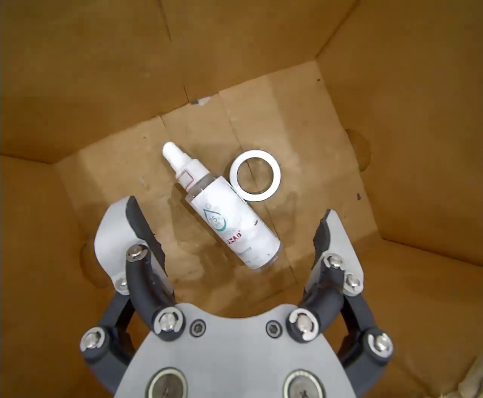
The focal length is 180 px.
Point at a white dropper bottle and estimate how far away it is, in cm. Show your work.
Location: (227, 214)
Edge pixels: (164, 144), (272, 261)
Apparent span = √((272 - 164)² + (261 - 144)²) = 159 px
True span ≈ 14.1 cm
Distance = focal length · true span / apparent span = 180 · 14.1 / 159 = 16.0 cm
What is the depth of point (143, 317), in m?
0.063
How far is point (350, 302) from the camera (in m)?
0.076
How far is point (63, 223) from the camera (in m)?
0.149
